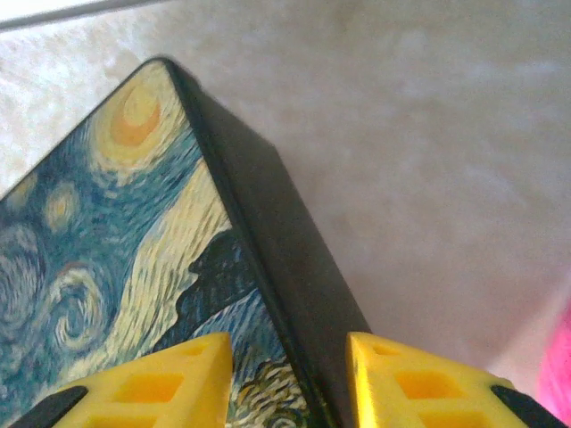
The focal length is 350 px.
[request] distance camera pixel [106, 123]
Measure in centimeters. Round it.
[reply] 14 cm.
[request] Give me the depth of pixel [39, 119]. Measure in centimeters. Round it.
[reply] 33 cm.
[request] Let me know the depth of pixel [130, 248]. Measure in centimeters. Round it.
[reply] 12 cm.
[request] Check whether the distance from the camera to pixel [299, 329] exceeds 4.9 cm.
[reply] Yes.
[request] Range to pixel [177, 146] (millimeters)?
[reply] 118 mm.
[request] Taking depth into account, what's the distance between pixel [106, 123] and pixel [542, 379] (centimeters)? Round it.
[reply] 19 cm.
